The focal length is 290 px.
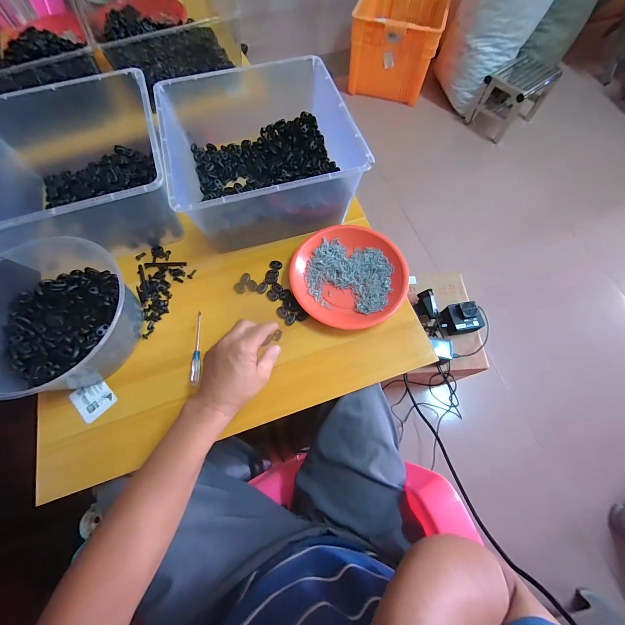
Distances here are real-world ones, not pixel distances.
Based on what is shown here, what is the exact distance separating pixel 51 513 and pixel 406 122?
7.141 ft

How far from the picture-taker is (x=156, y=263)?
0.517 m

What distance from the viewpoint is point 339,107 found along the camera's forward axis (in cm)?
47.9

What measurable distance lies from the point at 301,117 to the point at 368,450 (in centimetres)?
64.4

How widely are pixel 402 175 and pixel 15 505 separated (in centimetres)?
218.2

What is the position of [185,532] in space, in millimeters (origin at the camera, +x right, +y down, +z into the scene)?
(-180, 311, 404)

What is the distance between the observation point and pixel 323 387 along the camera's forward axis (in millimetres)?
459

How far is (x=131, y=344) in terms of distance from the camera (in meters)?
0.448

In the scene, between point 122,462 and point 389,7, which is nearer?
point 122,462

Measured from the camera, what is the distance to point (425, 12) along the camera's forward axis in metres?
1.568

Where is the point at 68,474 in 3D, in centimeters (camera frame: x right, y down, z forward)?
(-33.3, 22.1, 39.0)

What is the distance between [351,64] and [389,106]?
40.3 cm

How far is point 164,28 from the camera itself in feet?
2.379

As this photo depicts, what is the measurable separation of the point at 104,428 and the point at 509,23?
1913mm

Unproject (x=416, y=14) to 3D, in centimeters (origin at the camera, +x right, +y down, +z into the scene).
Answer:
(58.1, -165.7, 159.0)

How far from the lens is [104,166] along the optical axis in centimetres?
58.6

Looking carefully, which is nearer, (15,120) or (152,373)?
(152,373)

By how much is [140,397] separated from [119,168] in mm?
465

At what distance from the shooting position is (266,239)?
502 mm

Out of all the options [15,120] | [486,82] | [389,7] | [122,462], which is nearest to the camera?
[122,462]

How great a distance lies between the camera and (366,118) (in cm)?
180.9

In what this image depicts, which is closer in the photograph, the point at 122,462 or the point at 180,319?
the point at 122,462

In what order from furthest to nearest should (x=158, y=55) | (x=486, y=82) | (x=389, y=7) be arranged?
(x=389, y=7) > (x=486, y=82) > (x=158, y=55)
